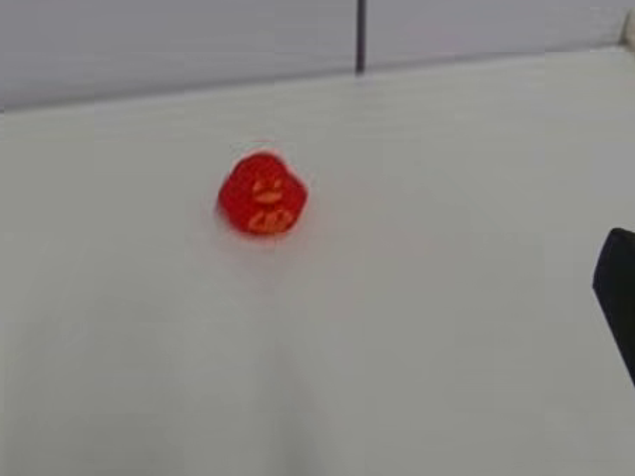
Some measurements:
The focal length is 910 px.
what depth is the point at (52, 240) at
Approximately 484 mm
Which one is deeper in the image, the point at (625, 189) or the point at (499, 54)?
The point at (499, 54)
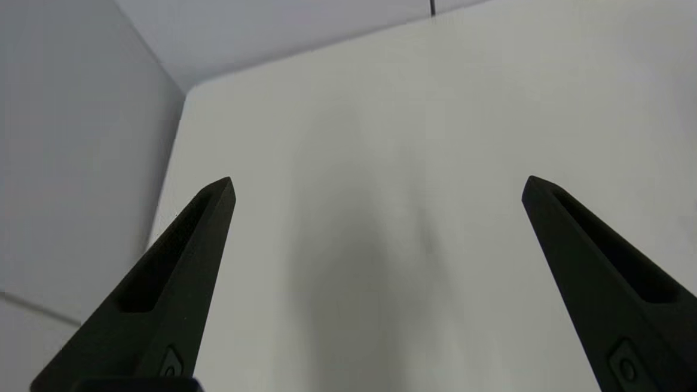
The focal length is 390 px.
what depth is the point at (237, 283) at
Approximately 357 mm
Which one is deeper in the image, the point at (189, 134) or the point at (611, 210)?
The point at (189, 134)
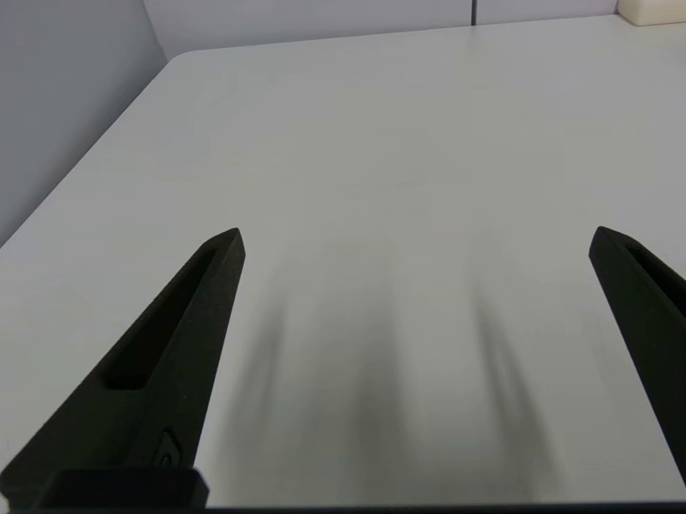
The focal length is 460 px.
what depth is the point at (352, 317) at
Approximately 233 mm
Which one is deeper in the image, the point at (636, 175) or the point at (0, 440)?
The point at (636, 175)
